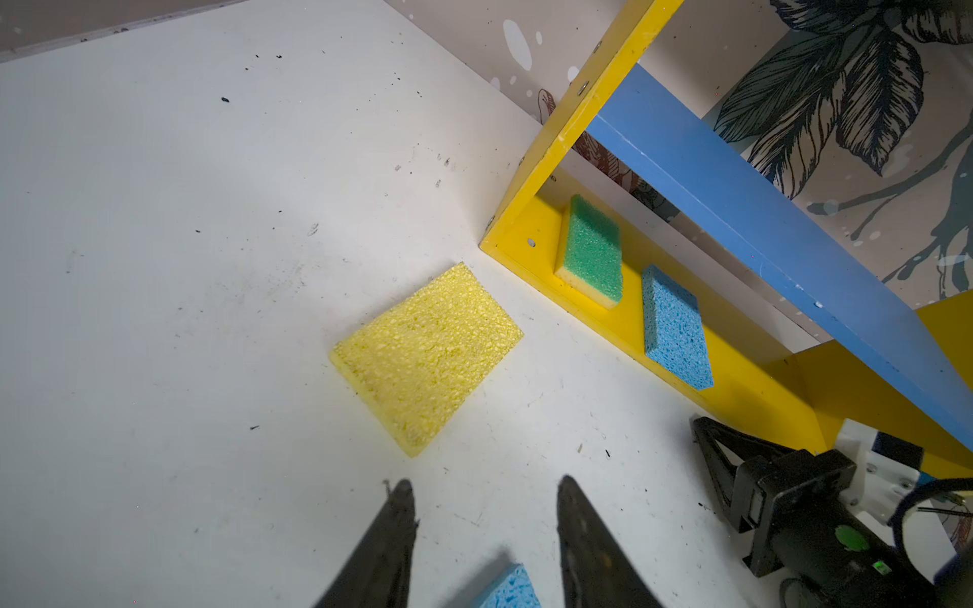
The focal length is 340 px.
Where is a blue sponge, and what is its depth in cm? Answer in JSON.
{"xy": [674, 324], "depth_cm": 37.1}
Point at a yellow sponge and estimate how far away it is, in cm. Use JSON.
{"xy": [417, 359], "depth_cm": 21.7}
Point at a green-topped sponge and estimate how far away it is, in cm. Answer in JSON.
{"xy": [589, 248], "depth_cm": 35.4}
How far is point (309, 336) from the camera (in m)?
0.208
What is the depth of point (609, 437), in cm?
28.3
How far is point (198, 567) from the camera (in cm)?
14.2
